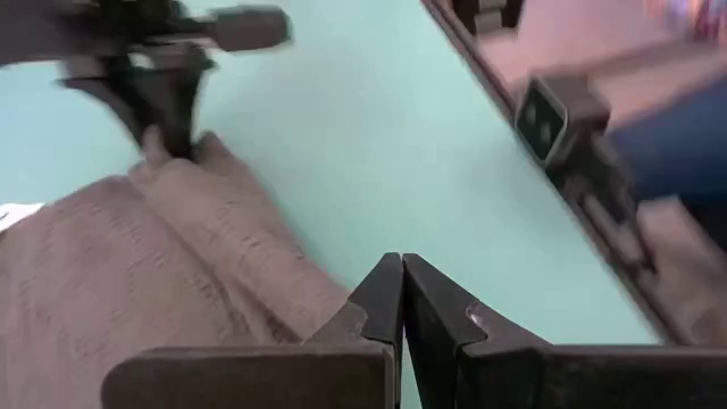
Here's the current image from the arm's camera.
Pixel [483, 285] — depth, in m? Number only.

0.21

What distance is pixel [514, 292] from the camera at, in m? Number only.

0.21

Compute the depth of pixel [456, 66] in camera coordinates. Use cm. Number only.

35

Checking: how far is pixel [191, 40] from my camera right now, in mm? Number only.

217

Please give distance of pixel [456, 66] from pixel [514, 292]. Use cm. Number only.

23

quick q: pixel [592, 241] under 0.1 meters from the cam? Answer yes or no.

no

